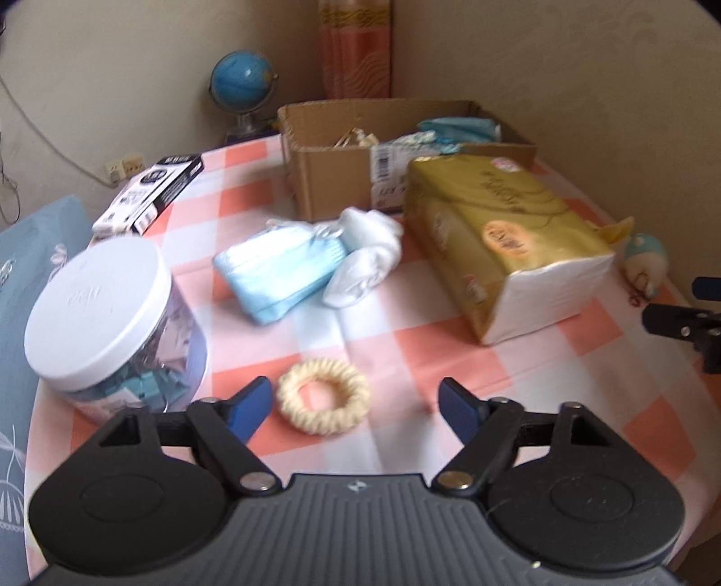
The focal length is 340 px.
### Guess how far the point at (464, 174) is from the lens. Give it in cm.
Around 21.1 cm.

### Based on this photo, what's the distance between the point at (358, 41) and the point at (102, 394) in cm?
85.7 cm

### The point at (527, 193) — depth in cm?
I'd estimate 19.8 cm.

### What's the distance from my viewpoint to the point at (102, 394) in cm?
Maybe 11.9 cm.

